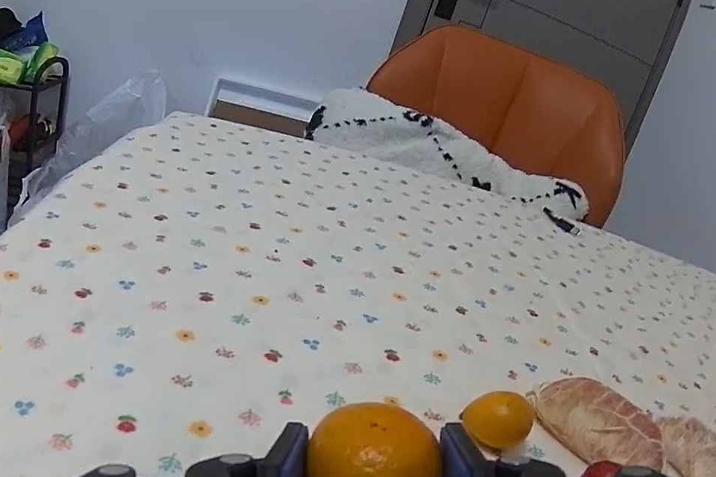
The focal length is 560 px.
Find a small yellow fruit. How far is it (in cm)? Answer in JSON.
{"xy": [497, 419], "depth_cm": 21.1}
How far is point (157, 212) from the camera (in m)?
0.29
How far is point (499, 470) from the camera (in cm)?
11.2
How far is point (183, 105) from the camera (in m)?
1.57
